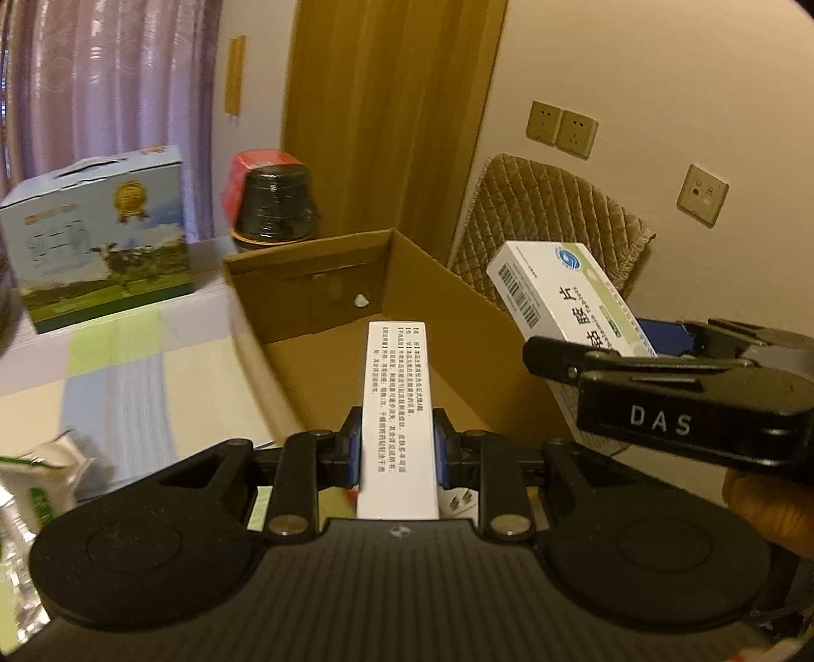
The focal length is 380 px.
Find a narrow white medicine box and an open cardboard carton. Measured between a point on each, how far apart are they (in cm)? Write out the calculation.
Narrow white medicine box: at (398, 408), depth ≈ 13.4 cm
Open cardboard carton: at (458, 316), depth ≈ 39.9 cm
Offset across the image ≈ 7.3 cm
Depth offset = 39.9 - 13.4 = 26.5 cm
Straight-line distance = √(offset across the image² + depth offset²) = √(7.3² + 26.5²) = 27.5 cm
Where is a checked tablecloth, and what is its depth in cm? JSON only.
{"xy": [127, 387], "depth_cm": 34.7}
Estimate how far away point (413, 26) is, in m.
0.585
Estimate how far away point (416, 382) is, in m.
0.143
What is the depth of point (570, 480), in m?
0.072
